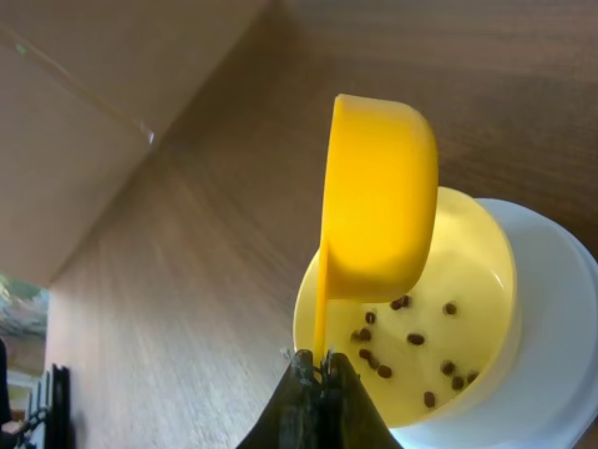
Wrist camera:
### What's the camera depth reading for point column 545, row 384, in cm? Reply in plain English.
I'd estimate 16.9 cm.

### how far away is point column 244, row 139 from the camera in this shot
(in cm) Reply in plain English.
The camera is 60.7 cm from point column 244, row 139.

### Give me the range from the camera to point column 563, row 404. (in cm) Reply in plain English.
It's roughly 16.3 cm from the lens.

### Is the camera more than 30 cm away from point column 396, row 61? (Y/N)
Y

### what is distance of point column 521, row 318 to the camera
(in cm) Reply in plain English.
Looks like 18.3 cm.

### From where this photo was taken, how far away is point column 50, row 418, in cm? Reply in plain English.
52.1 cm from the camera.

